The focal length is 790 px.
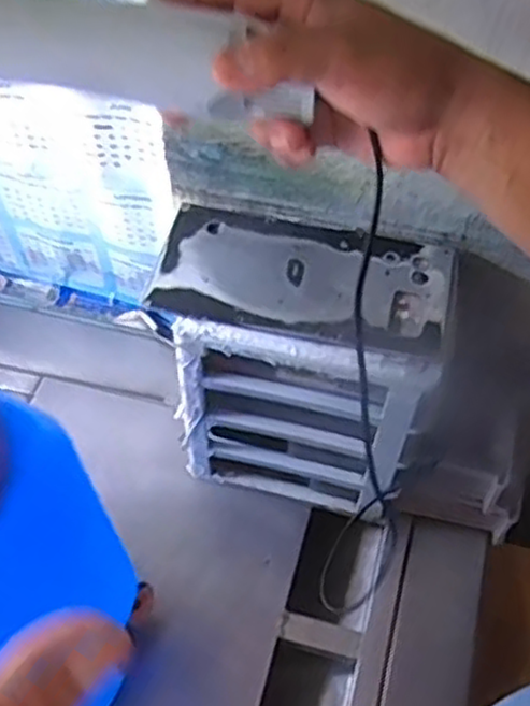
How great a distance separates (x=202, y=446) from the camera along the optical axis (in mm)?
771

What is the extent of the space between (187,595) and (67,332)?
0.35 m

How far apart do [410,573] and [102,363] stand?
0.42m

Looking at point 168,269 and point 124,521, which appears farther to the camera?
point 124,521

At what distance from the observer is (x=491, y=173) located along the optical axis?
35.5 cm

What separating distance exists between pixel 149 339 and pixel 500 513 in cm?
43.8

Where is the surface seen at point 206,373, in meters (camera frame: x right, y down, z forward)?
(-0.048, 0.017, 0.663)

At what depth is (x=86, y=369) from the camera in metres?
0.93

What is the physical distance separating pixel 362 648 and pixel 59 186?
543 mm

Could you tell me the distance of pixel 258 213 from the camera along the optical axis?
27.77 inches

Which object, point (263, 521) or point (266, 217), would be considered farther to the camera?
point (263, 521)

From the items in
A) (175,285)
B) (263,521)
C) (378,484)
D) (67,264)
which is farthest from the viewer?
(67,264)

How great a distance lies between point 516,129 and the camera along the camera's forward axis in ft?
1.12

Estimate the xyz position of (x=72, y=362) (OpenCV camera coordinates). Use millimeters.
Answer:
(-223, 11, 928)

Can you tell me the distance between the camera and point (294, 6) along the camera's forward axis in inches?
13.69

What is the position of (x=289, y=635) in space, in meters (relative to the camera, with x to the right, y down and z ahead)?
(0.024, 0.267, 0.748)

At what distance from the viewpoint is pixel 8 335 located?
947 millimetres

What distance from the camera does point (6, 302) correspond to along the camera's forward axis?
0.96 meters

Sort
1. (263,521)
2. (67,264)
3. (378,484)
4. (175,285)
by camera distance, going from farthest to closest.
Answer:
(67,264) > (263,521) > (378,484) > (175,285)

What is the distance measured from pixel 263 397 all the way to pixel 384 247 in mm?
164

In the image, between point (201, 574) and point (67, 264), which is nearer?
point (201, 574)

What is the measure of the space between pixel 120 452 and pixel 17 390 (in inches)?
5.47

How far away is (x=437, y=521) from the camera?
0.81 m
